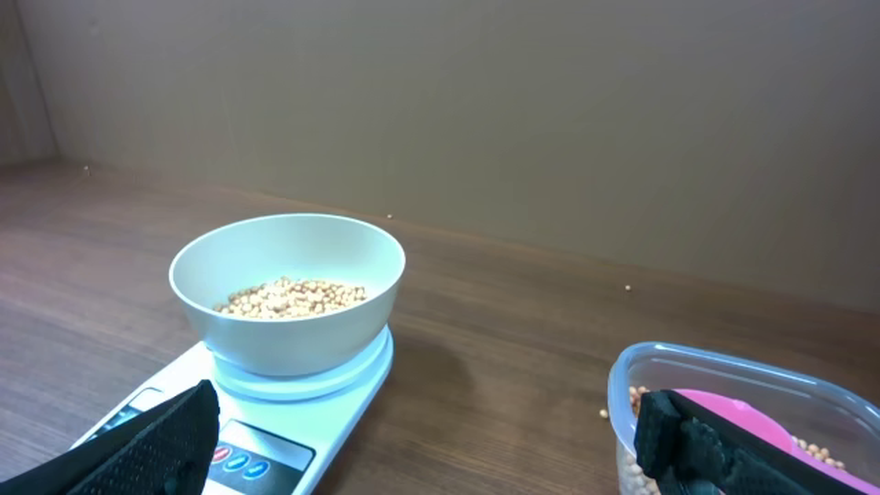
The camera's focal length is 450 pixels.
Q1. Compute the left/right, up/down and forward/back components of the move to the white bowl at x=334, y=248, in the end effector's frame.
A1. 9.4 cm left, then 10.1 cm down, then 30.0 cm forward

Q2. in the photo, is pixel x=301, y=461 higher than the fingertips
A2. No

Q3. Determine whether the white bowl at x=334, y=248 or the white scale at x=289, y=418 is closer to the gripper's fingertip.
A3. The white scale

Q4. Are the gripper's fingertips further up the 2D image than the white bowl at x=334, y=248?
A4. No

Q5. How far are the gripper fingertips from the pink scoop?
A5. Roughly 27.3 cm

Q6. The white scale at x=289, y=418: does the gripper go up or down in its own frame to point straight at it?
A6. Down

